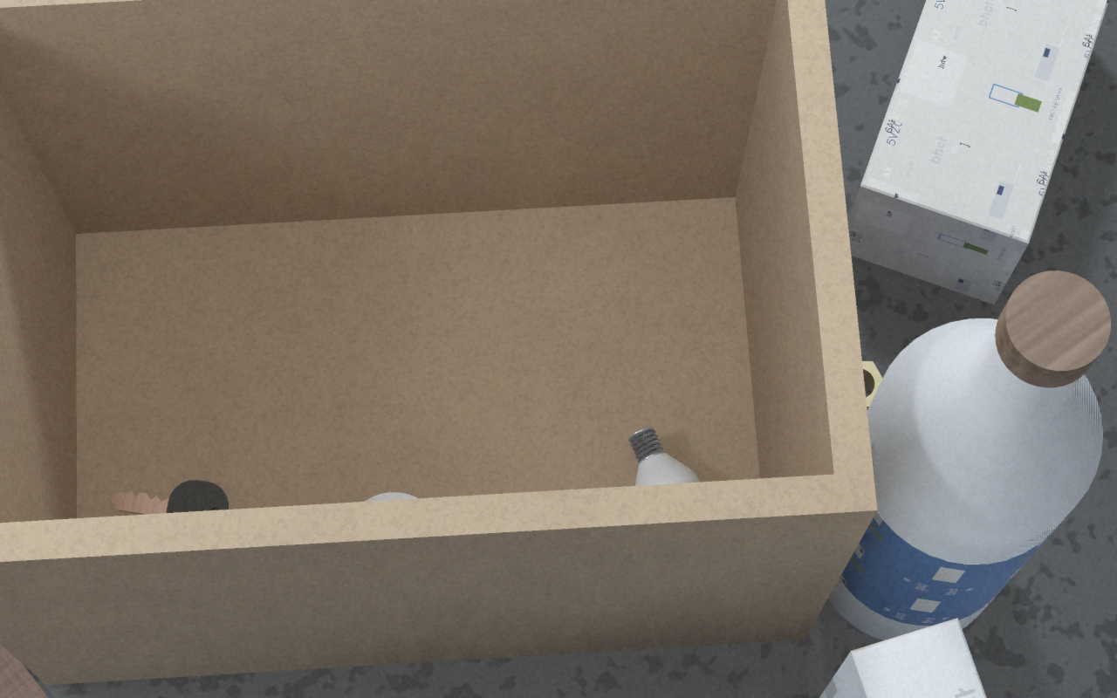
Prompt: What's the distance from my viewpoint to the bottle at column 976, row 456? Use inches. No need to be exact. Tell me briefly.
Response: Looks like 30 inches.

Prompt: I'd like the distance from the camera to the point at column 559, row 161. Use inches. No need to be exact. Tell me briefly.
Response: It's about 38 inches away.

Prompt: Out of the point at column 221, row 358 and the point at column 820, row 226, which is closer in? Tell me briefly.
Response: The point at column 820, row 226 is in front.

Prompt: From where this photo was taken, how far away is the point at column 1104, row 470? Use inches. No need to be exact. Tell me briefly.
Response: The point at column 1104, row 470 sits about 39 inches away.

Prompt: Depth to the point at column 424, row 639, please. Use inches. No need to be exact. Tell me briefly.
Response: Roughly 36 inches.

